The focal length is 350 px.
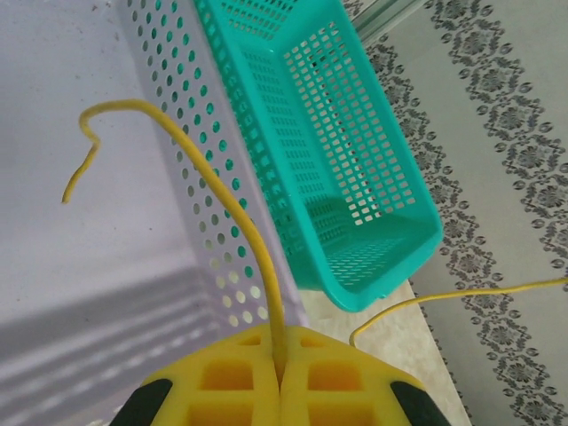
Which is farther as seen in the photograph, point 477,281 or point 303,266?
point 477,281

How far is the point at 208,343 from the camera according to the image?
25.5 cm

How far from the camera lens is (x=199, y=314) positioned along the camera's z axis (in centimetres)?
25.8

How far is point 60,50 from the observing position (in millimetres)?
255

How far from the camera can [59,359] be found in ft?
0.619

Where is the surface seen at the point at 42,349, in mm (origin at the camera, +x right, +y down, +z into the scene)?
(-127, 72, 185)

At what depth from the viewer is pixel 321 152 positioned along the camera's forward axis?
461 mm

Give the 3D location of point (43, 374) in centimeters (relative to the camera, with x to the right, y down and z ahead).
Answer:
(-12.3, 8.3, 18.2)

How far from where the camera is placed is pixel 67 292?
203 millimetres

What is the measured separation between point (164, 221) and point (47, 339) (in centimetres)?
10.7

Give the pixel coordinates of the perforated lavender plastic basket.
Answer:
(169, 106)

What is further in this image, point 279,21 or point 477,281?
point 477,281

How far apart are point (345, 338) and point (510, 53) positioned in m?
0.437

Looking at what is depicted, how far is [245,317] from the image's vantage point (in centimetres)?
24.5

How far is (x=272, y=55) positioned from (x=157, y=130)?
0.830ft

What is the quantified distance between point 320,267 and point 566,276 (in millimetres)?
453

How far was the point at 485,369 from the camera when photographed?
0.555 meters

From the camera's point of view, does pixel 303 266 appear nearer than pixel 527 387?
Yes
